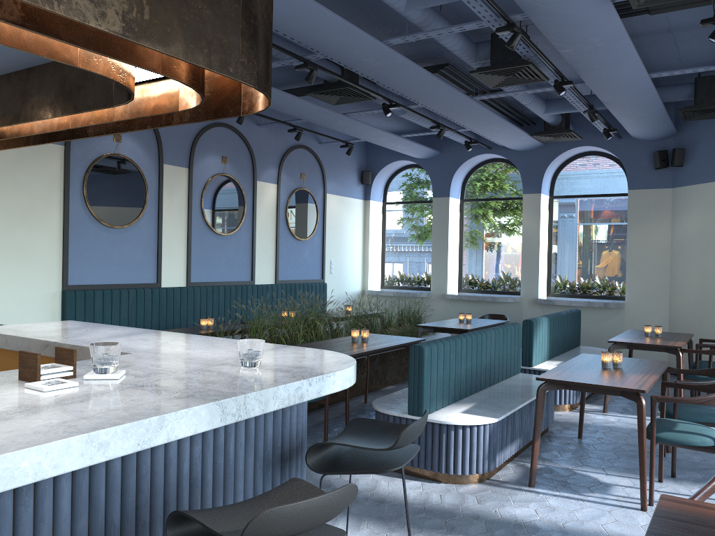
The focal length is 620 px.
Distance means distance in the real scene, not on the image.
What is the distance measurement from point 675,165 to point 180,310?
704 centimetres

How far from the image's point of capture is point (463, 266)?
11.2 meters

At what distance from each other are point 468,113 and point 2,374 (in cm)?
651

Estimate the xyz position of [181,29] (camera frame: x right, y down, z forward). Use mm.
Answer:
(-598, -809, 2100)

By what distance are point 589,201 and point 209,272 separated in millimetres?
6094

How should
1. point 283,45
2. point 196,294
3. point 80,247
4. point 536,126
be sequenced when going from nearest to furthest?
point 283,45, point 80,247, point 196,294, point 536,126

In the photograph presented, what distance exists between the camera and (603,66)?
18.8ft

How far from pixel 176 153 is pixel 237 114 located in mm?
5239

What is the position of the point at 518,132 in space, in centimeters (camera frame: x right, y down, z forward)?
(232, -195, 894)

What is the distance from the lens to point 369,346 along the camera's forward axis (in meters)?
5.63

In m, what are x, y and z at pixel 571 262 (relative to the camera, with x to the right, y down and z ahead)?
(3.52, -0.10, 10.17)

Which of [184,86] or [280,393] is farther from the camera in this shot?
[184,86]

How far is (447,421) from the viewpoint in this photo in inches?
166

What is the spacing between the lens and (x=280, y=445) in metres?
2.46

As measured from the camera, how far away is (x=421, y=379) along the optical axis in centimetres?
431

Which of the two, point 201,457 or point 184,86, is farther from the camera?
point 184,86

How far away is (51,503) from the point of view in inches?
65.1

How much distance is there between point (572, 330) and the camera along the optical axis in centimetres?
793

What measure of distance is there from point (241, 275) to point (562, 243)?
5.27 m

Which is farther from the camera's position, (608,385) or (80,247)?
(80,247)

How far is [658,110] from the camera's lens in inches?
294

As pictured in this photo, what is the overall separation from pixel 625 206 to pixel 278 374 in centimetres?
880

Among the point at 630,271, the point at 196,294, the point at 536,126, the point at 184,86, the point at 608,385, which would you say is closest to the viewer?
the point at 184,86
